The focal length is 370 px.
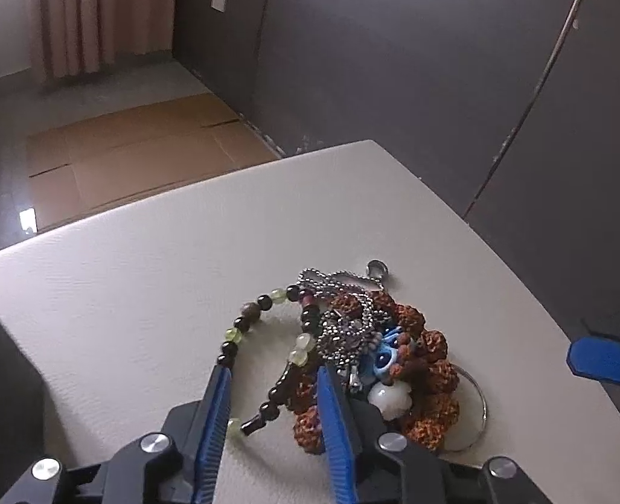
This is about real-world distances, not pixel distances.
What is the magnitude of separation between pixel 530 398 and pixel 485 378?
0.038 metres

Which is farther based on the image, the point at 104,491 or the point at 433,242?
the point at 433,242

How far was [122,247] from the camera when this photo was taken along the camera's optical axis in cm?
19.3

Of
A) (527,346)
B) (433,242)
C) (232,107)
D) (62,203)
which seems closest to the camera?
(527,346)

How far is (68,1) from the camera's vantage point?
0.891 metres

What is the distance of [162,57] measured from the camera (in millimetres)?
1419

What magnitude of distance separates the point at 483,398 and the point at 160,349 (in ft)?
0.571

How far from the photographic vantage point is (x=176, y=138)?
1.037 meters

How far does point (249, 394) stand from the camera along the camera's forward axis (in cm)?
15.7

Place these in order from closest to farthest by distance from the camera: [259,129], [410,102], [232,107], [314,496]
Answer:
1. [314,496]
2. [410,102]
3. [259,129]
4. [232,107]

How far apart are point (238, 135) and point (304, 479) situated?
1095mm

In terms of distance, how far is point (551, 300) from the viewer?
0.554 meters

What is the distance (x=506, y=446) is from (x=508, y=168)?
0.518 m

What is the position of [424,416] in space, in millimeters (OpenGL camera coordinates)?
(53, -72, -149)

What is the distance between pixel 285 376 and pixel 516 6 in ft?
2.056

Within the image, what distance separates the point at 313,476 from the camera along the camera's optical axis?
0.138 m

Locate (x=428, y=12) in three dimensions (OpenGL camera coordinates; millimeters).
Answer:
(226, 438, -552)

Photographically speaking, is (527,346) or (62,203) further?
(62,203)

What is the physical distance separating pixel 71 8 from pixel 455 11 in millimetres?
1264

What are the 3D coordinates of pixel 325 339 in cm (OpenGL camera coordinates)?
(0.7, -3.8, -16.0)

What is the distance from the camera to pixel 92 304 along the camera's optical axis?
16.5 cm

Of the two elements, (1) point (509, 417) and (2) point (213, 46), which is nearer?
(1) point (509, 417)

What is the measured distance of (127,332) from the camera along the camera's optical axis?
161 millimetres
